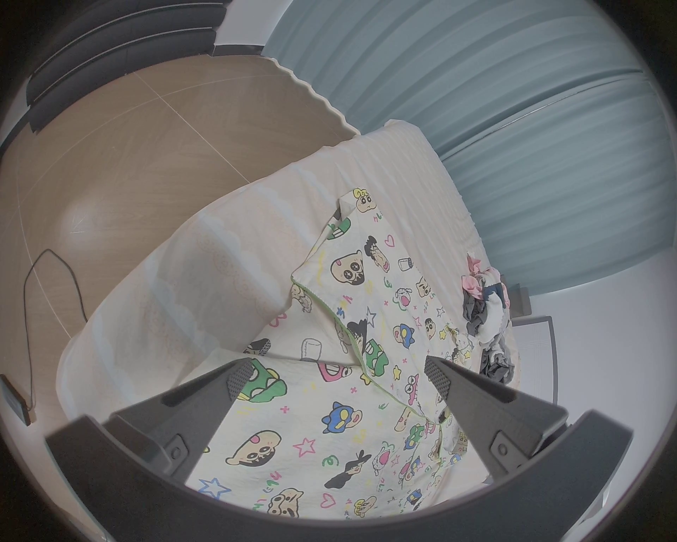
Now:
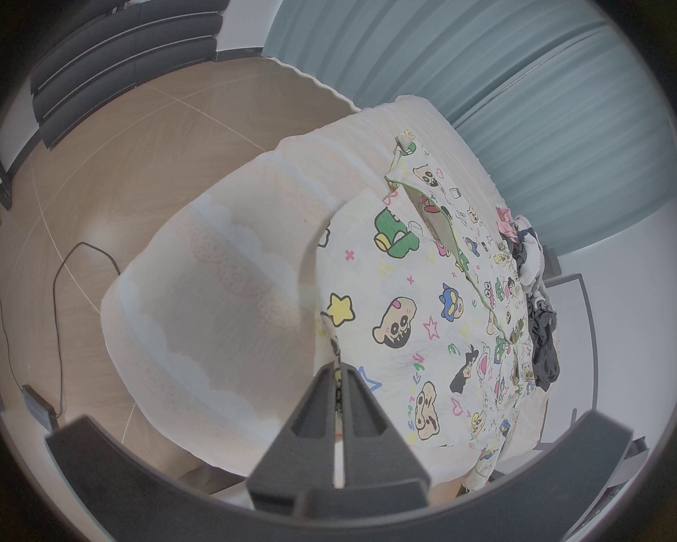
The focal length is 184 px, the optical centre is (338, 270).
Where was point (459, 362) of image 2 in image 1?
[337, 470]
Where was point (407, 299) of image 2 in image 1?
[271, 433]
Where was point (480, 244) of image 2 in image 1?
[422, 323]
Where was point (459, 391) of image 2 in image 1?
[338, 486]
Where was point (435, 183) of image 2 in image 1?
[360, 280]
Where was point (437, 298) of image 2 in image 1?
[318, 421]
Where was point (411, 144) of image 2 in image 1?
[346, 219]
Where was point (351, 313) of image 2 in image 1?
[207, 448]
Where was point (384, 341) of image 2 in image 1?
[239, 463]
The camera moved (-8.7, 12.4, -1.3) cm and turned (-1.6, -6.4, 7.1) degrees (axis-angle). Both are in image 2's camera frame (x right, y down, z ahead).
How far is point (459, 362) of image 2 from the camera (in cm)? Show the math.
In image 1: (337, 470)
Lens distortion: too large to triangulate
Estimated depth ≈ 16.2 cm
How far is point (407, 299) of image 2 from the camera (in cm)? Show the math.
In image 1: (271, 433)
Lens distortion: too large to triangulate
Estimated depth ≈ 15.1 cm
